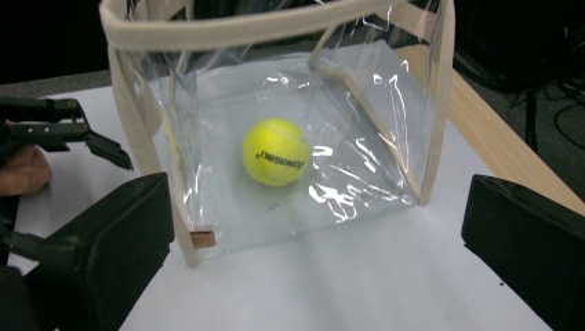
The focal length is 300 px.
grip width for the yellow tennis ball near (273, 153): 7 cm.
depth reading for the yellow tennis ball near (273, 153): 27 cm.
